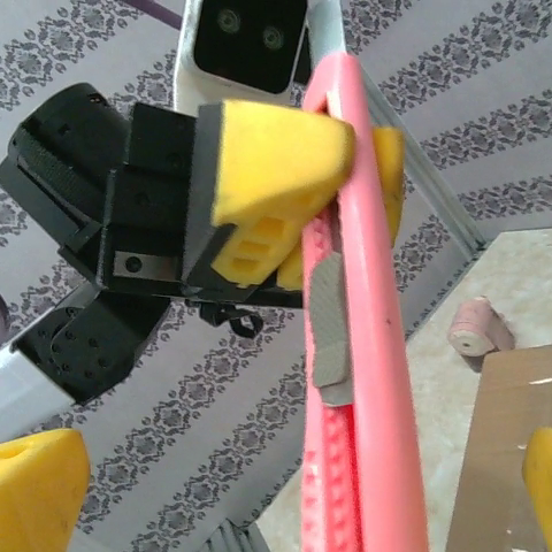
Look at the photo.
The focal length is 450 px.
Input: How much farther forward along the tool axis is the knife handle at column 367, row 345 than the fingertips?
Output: 1.0cm from the fingertips.
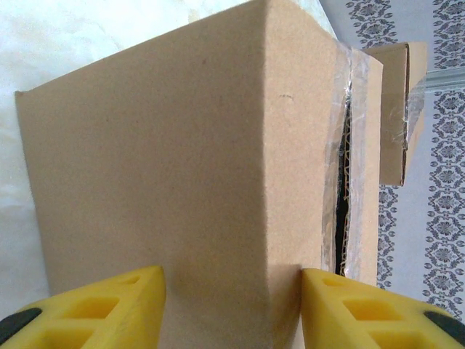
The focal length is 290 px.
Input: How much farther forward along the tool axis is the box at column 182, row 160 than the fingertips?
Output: 0.9cm from the fingertips.
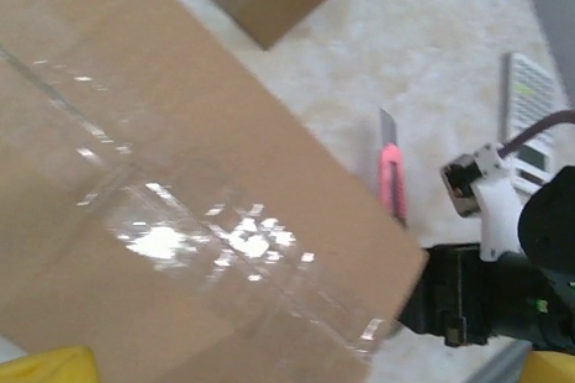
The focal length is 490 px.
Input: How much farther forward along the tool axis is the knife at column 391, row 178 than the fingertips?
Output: 32.1cm from the fingertips.
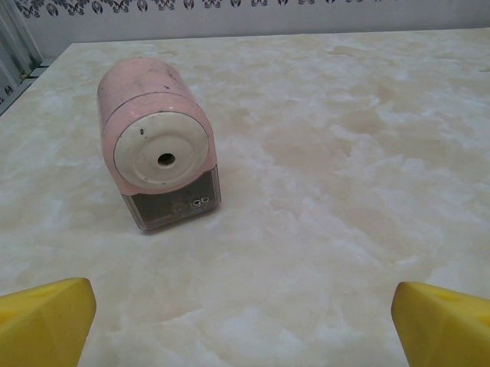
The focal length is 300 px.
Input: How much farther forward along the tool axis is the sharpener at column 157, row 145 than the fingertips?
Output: 6.8cm from the fingertips.
